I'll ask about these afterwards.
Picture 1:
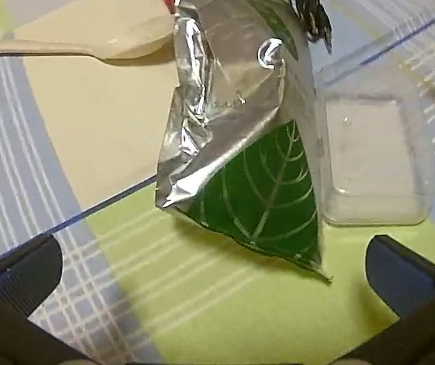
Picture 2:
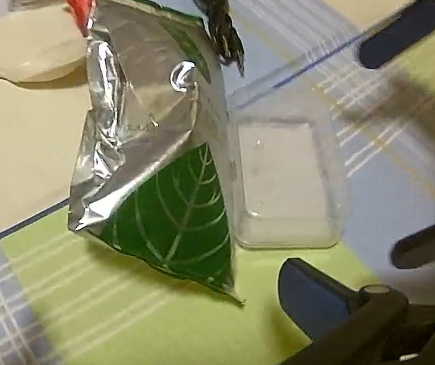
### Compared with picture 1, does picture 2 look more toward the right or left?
Right

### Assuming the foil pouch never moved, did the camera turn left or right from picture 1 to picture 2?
Right

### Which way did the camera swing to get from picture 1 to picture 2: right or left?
Right

